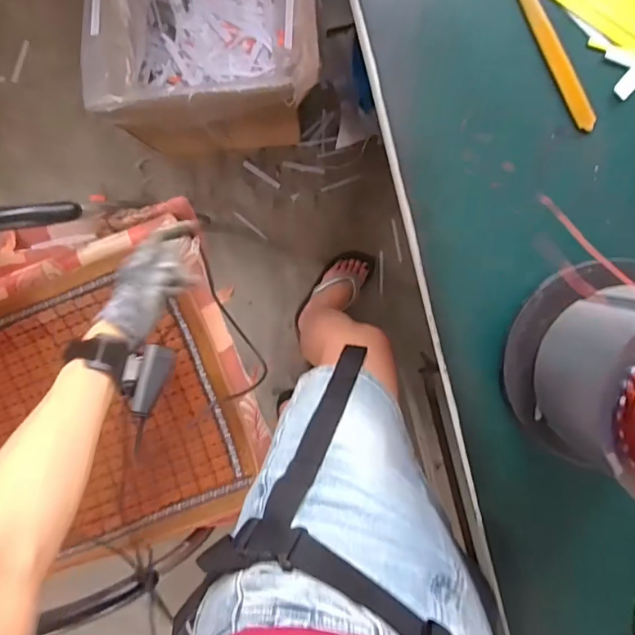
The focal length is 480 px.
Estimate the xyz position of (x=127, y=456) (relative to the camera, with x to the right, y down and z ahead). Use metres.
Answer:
(-0.282, 0.204, 0.701)

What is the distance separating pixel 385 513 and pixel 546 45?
459 mm

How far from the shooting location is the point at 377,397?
1.910 feet

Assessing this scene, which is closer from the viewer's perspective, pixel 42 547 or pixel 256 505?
pixel 42 547

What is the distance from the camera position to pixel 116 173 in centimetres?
113.8

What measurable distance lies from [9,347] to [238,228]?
613 millimetres

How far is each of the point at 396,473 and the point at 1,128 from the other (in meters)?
1.228

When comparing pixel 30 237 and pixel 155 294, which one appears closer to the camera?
pixel 155 294

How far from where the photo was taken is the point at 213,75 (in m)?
0.924

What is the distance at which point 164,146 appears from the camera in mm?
1073

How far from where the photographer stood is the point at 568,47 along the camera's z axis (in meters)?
0.441

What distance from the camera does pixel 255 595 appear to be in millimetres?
370

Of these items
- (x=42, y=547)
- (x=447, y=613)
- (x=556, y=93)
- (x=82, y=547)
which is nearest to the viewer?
(x=42, y=547)

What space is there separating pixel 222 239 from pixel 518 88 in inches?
33.01

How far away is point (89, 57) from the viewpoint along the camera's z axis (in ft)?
2.584

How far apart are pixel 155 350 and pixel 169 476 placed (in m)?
0.314

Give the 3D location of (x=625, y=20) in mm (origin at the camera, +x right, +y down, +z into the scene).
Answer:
(282, -273, 436)

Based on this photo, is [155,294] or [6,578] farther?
[155,294]

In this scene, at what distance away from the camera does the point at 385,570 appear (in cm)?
41.2

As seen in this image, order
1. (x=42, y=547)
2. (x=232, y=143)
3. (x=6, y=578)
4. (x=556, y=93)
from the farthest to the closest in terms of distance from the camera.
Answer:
(x=232, y=143) → (x=556, y=93) → (x=42, y=547) → (x=6, y=578)

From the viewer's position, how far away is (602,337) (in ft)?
1.185

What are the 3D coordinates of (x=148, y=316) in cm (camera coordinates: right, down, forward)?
(-17.0, -0.2, 46.9)

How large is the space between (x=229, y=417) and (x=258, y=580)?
0.331m
